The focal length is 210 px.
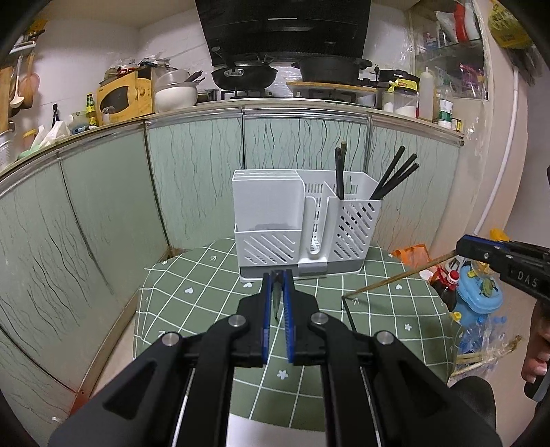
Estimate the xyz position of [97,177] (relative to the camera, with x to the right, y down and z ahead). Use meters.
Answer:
(-0.616, -0.177, 0.521)

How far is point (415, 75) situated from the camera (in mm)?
822

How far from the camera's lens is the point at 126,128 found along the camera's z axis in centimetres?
61.3

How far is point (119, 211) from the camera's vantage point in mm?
663

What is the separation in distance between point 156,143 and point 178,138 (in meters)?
0.121

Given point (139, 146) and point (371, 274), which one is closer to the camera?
point (371, 274)

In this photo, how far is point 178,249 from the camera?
1.062m

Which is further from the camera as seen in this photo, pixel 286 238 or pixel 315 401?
pixel 286 238

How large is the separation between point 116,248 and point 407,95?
50.59 inches

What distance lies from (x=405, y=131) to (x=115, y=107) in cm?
142.6

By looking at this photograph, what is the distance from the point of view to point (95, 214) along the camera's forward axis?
1.765 feet

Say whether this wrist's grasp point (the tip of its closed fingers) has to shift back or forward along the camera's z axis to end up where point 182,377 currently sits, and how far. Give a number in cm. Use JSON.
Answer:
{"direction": "back", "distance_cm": 7.6}

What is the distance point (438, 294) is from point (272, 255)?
2.091 ft

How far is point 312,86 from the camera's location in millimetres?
759

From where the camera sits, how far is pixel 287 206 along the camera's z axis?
0.326 meters

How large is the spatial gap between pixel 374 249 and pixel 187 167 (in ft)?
2.480

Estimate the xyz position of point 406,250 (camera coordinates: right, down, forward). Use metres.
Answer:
(0.539, 0.090, 0.741)

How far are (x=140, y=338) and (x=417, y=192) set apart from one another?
38.28 inches

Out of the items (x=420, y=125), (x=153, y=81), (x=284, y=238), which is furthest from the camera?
(x=153, y=81)

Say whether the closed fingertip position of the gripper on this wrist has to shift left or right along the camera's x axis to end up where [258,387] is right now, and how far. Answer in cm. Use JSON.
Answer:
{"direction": "left", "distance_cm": 2.1}

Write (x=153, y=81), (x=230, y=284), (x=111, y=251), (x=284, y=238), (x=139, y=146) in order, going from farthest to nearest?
(x=153, y=81) > (x=139, y=146) > (x=111, y=251) > (x=230, y=284) > (x=284, y=238)

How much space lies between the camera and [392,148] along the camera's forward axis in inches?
25.21

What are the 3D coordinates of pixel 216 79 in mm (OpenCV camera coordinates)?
(-279, -705, 791)

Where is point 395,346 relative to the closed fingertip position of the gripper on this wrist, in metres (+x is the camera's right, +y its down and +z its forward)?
(0.043, 0.007, -0.073)

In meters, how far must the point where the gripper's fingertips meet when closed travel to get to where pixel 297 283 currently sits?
0.262

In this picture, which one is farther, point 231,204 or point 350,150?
point 231,204

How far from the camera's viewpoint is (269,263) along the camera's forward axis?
35.8 cm
